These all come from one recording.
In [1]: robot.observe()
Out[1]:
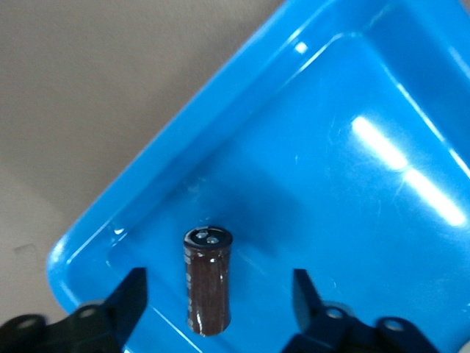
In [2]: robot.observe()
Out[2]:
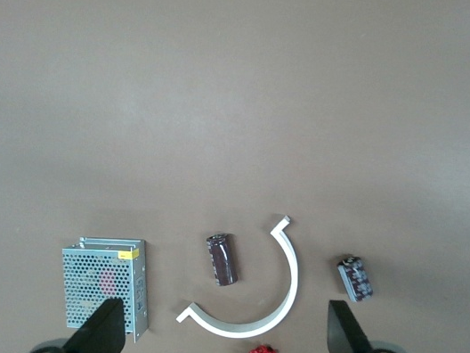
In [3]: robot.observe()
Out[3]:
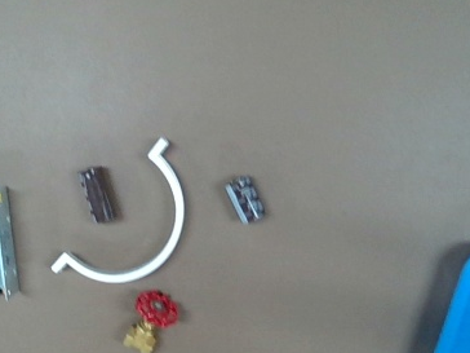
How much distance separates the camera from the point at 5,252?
543 millimeters
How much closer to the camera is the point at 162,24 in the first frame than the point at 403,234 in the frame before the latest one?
260 millimeters
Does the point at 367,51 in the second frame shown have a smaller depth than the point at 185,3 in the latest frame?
yep
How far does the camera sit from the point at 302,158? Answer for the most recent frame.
580 millimeters
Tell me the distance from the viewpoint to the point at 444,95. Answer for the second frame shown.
397 millimeters
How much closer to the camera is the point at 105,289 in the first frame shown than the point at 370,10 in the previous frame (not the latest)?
214 millimeters
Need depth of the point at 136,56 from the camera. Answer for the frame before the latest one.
461 millimeters
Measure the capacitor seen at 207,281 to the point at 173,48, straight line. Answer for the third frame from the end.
132 millimeters
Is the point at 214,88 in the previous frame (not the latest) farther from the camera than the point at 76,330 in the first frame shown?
yep
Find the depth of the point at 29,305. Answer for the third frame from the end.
229 millimeters
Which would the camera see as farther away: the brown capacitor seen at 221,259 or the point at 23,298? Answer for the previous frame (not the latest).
the point at 23,298
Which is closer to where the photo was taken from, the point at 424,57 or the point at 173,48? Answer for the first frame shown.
the point at 424,57
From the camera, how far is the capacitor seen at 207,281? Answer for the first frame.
162 millimeters
